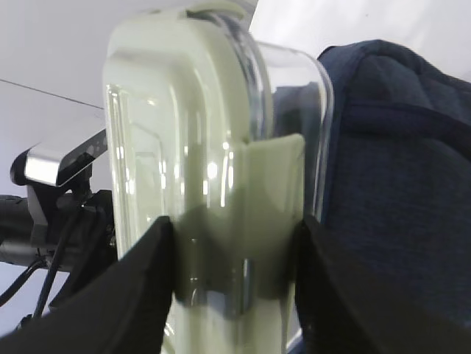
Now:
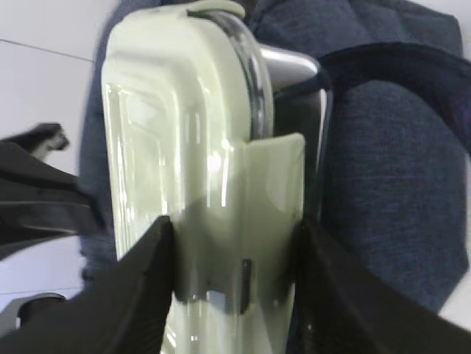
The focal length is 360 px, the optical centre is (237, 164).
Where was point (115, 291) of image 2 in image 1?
on the gripper
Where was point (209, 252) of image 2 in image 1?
moved
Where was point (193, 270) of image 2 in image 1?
moved
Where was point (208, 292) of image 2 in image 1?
moved
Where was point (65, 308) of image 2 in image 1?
on the gripper
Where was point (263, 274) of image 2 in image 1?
moved
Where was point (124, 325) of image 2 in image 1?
on the gripper
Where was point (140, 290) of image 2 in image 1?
on the gripper
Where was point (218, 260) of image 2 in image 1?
moved
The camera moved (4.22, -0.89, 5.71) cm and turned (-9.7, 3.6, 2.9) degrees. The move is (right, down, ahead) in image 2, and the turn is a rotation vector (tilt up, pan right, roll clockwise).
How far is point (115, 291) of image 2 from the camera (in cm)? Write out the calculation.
In image 1: it moves with the camera, so can't triangulate
Depth by eye ≈ 7.7 cm
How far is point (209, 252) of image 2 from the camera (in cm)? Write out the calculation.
In image 1: it moved, so can't triangulate
Depth by eye ≈ 9.9 cm
